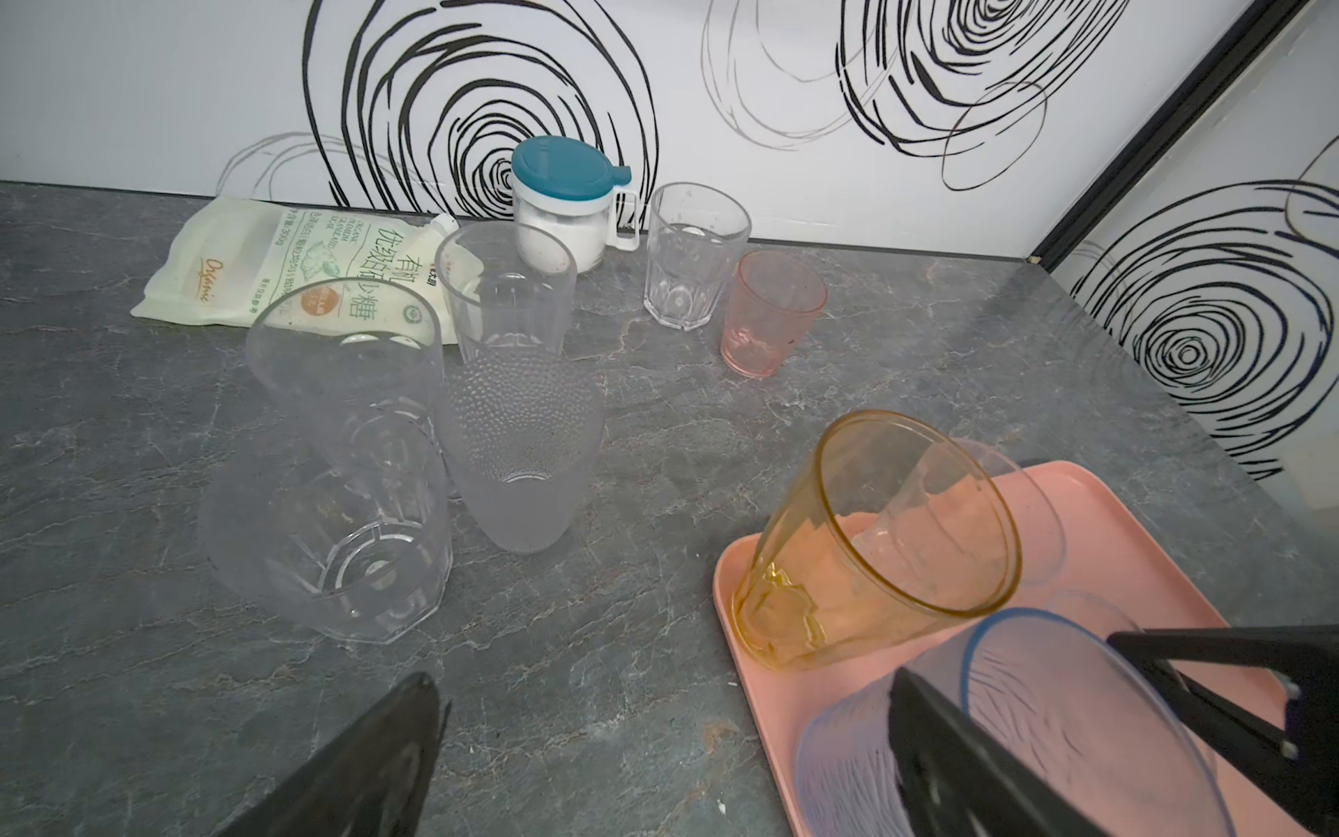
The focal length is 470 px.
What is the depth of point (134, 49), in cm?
35.8
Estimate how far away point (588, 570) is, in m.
0.284
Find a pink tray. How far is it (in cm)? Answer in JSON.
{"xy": [1123, 568], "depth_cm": 37.2}
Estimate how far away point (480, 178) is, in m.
0.473
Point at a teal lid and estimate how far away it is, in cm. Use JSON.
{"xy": [560, 167], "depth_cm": 38.5}
